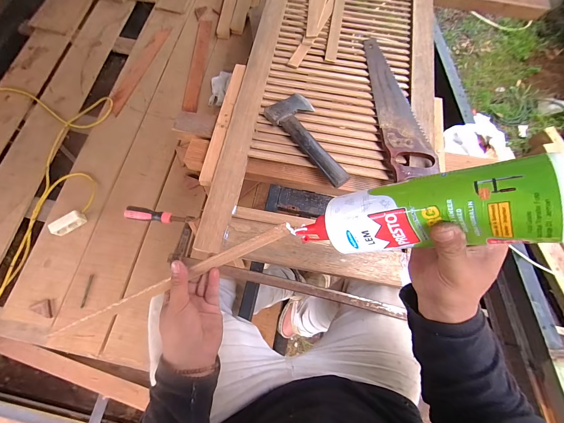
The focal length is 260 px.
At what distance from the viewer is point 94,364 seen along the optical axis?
0.893 meters

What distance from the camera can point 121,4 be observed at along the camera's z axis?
1380 mm

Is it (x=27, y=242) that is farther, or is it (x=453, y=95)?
(x=453, y=95)

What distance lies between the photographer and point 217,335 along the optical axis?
1.092 ft

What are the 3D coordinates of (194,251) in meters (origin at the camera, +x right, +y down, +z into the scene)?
(-0.181, 0.083, 0.530)

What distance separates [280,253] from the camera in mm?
527

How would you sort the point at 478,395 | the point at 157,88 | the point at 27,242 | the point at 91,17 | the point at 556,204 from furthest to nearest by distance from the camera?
the point at 91,17, the point at 157,88, the point at 27,242, the point at 478,395, the point at 556,204

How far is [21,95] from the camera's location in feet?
3.829

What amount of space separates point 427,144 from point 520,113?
2.159 meters

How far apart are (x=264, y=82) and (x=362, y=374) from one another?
0.692 m

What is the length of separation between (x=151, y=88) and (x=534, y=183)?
1.425 meters

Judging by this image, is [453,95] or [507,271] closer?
[507,271]

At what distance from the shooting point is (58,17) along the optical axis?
1.338 metres

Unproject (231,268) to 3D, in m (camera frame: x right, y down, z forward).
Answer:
(-0.105, 0.119, 0.534)

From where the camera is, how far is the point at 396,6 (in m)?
0.781

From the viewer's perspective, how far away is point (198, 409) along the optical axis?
0.295 metres

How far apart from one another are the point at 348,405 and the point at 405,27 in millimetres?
950

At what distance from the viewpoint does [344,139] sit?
64.1cm

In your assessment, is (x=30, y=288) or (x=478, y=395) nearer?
(x=478, y=395)

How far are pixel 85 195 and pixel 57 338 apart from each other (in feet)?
1.697

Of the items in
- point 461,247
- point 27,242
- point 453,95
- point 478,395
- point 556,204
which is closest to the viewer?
point 556,204

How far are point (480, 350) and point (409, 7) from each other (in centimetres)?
93.0

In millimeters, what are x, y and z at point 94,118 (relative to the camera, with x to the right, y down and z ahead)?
(-845, -420, 1160)
